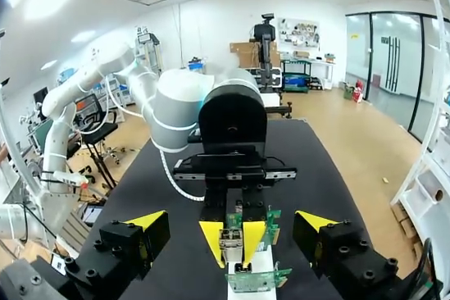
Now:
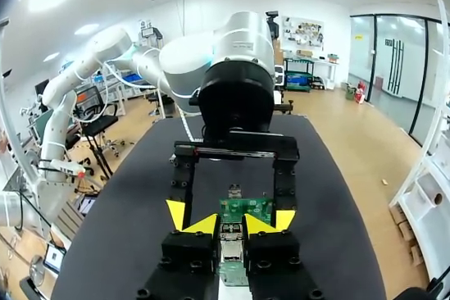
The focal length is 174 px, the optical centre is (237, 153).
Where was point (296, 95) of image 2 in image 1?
[294, 96]
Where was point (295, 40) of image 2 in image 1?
[291, 41]
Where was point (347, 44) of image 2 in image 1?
[344, 43]
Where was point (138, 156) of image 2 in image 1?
[140, 167]
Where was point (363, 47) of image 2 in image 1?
[359, 46]
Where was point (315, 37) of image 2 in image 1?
[311, 37]
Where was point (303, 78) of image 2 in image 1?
[301, 79]
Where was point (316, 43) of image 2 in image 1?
[313, 43]
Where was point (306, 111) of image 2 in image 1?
[305, 113]
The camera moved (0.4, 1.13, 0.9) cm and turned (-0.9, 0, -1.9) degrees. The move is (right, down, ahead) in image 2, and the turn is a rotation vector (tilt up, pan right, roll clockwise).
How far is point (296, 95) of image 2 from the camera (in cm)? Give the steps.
In image 1: (294, 96)
Lens distortion: too large to triangulate
Depth by eye: about 316.1 cm
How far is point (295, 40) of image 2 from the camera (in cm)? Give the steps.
In image 1: (291, 41)
Lens distortion: too large to triangulate
Depth by eye: about 308.2 cm
